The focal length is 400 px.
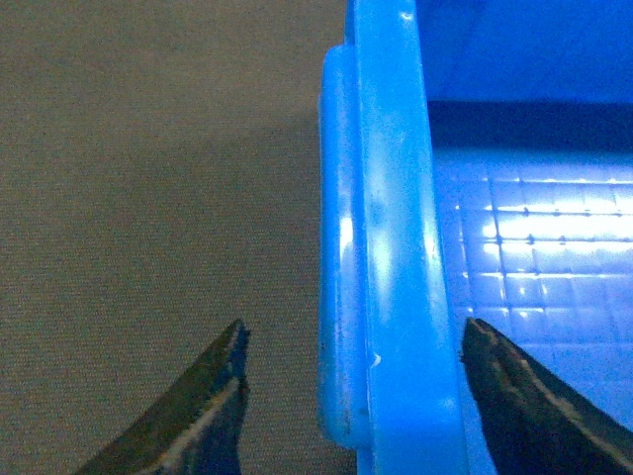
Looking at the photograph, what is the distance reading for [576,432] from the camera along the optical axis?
0.216 feet

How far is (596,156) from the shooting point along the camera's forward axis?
27.6 cm

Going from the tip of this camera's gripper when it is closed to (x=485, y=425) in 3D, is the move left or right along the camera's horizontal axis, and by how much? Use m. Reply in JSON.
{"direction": "right", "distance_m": 0.024}

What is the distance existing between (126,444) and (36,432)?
18.5cm

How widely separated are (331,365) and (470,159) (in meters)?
0.228

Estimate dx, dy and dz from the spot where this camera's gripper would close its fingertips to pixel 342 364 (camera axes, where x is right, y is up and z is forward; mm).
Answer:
(-5, 0, -24)

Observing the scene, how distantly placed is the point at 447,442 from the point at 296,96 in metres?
0.259

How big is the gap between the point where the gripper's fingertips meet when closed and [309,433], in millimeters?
131

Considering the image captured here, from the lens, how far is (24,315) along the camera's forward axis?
0.726 feet

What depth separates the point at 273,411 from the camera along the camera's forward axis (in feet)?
0.680

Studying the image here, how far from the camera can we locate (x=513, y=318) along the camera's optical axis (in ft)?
0.760

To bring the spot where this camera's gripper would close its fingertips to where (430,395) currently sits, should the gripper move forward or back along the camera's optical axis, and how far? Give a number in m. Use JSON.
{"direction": "back", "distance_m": 0.025}

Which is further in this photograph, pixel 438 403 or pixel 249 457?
pixel 249 457

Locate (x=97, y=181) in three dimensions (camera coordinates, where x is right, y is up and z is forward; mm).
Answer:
(-146, 41, 255)

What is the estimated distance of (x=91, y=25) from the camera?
1.009 ft

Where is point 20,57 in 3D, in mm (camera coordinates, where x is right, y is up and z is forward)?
(-224, 138, 292)

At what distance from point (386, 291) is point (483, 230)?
195mm

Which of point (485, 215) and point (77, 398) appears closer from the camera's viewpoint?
point (77, 398)

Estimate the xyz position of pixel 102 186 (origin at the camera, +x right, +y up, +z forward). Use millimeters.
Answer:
(-142, 38, 253)

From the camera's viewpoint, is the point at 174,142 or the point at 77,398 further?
the point at 174,142

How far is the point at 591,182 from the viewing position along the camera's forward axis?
0.881ft

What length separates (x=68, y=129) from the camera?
0.885 feet

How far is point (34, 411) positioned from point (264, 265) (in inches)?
5.46

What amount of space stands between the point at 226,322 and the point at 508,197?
7.63 inches

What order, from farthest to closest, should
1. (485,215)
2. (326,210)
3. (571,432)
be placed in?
(485,215)
(326,210)
(571,432)

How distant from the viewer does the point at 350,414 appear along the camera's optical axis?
7.3 cm

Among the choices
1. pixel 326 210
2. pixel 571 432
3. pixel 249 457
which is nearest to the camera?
pixel 571 432
